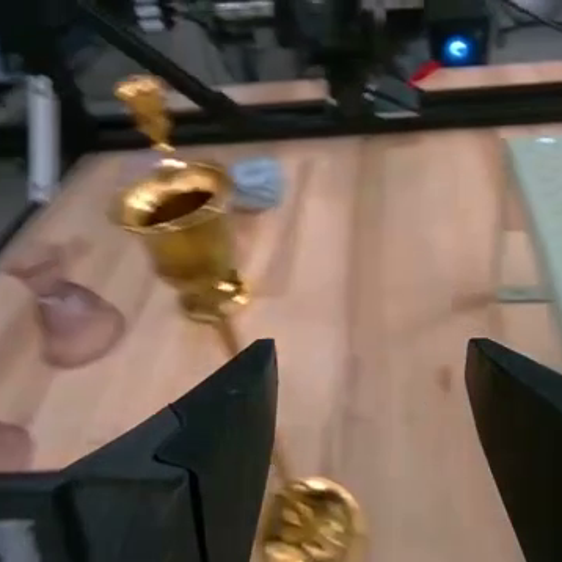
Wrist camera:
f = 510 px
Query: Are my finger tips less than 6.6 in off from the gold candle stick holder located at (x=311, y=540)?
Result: no
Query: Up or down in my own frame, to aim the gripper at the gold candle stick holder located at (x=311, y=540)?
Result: down
